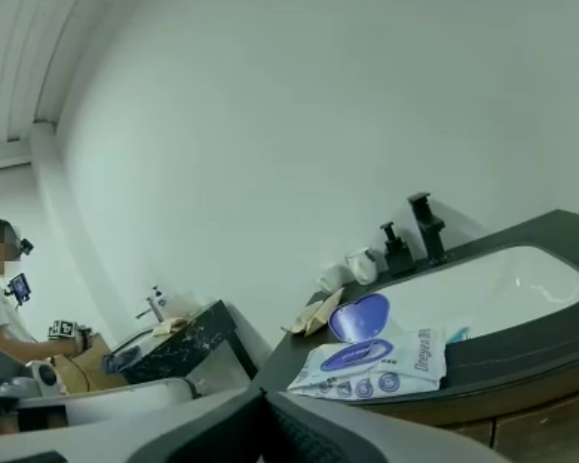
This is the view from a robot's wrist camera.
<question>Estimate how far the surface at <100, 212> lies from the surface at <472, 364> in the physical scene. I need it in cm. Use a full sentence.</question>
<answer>From the surface at <472, 364> to the surface at <100, 212> it is 174 centimeters.</answer>
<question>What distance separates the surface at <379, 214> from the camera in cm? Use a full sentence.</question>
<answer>The camera sees the surface at <379, 214> at a depth of 63 centimeters.</answer>
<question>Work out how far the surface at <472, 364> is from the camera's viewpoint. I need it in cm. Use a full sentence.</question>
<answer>The camera sees the surface at <472, 364> at a depth of 20 centimeters.</answer>
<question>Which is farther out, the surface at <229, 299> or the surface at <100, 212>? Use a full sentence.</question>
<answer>Out of the surface at <229, 299> and the surface at <100, 212>, the one further from the camera is the surface at <100, 212>.</answer>
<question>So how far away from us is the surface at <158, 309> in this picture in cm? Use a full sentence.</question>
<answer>From the lens, the surface at <158, 309> is about 99 centimeters away.</answer>
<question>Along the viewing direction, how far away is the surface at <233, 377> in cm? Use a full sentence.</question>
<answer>The camera sees the surface at <233, 377> at a depth of 91 centimeters.</answer>
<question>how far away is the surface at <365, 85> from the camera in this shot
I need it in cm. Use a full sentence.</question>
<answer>The z-distance from the camera to the surface at <365, 85> is 58 centimeters.</answer>
